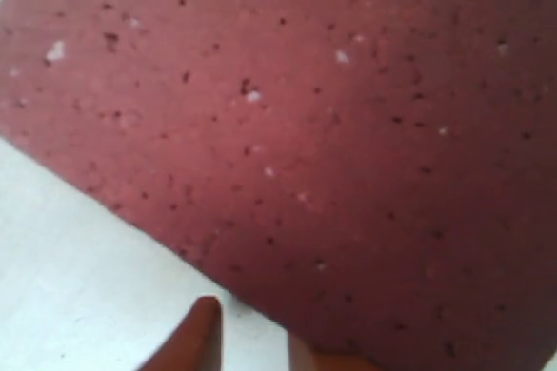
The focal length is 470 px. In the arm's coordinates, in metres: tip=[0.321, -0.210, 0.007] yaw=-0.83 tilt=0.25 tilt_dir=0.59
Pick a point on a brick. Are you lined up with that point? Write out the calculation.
Brick: pixel (328, 143)
Where the gripper would land: (254, 310)
Offset right in the picture ~ 0.010 m
Offset up in the picture ~ 0.048 m
Picture right, in the arm's axes = (cos(yaw), sin(yaw)) = (cos(-0.83), sin(-0.83)) = (0.675, -0.738)
Picture up, in the arm's axes = (-sin(yaw), cos(yaw)) = (0.738, 0.675)
Move = offset right * picture right + offset up * picture up = 0.010 * (0.675, -0.738) + 0.048 * (0.738, 0.675) = (0.042, 0.025) m
Goal = tip + move = (0.321, -0.210) + (0.042, 0.025) = (0.363, -0.185) m
Distance to move = sqrt(0.042**2 + 0.025**2) = 0.049 m
Lined up (within 0.02 m)? 0.049 >= 0.02, so no
